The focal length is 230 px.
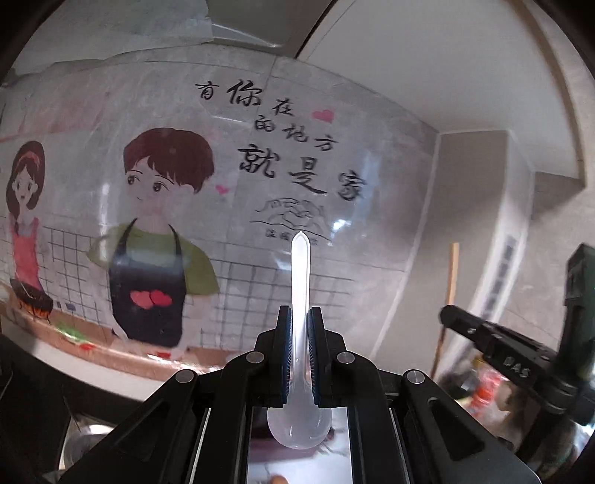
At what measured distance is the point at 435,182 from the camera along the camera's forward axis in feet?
1.445

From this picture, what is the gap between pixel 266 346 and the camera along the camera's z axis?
89mm

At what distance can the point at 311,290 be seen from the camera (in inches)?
17.23

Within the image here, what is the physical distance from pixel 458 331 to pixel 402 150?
38.7cm

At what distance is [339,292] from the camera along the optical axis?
458 millimetres

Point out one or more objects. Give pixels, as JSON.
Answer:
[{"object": "clear plastic spoon", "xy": [300, 298]}]

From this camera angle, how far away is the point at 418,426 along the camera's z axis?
45mm

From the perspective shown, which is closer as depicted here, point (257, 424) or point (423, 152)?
point (257, 424)

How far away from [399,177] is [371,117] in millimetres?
137

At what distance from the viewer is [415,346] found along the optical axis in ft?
1.400

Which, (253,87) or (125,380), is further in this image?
(125,380)

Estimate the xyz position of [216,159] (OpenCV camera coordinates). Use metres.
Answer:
(-0.128, -0.145, 0.323)

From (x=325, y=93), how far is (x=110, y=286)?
1.752ft

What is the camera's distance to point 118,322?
34.3 cm

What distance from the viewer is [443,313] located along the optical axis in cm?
17.0

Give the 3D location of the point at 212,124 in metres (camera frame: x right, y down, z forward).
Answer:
(-0.136, -0.201, 0.304)

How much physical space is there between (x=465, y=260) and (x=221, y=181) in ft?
1.498
